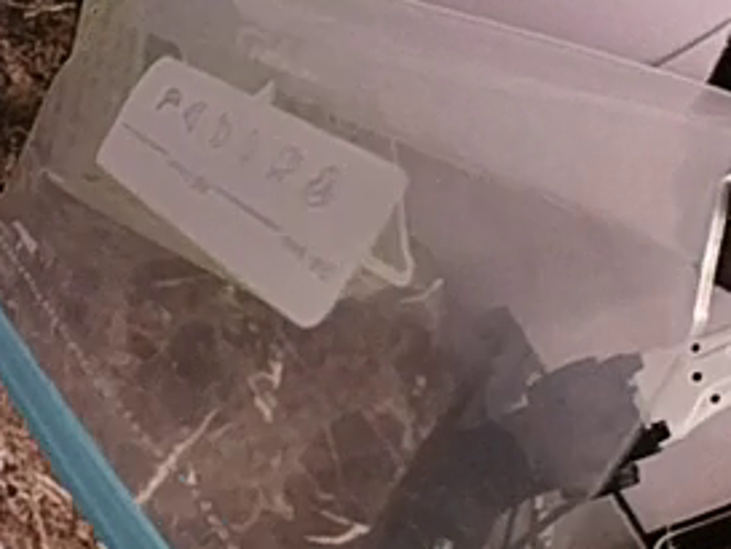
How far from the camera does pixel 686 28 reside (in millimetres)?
681

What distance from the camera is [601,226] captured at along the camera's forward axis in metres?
0.134

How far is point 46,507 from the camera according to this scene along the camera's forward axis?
14.56 inches

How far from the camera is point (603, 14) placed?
70.4cm

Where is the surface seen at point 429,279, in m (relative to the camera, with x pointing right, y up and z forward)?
(0.010, -0.001, 0.140)

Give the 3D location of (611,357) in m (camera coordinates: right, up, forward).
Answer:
(0.035, -0.012, 0.128)

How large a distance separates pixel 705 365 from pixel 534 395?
441mm

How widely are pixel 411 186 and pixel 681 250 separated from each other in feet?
0.143

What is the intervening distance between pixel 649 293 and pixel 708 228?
0.046 feet

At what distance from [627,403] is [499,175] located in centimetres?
4.1

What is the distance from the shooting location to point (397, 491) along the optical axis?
133 mm

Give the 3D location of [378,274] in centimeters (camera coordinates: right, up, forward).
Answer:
(0.2, 0.0, 14.3)

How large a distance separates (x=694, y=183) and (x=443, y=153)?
0.132 ft

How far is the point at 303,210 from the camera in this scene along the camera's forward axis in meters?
0.152

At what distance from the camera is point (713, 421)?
79.2 centimetres

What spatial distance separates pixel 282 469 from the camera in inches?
5.51

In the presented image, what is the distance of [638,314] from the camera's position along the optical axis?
12.8 centimetres
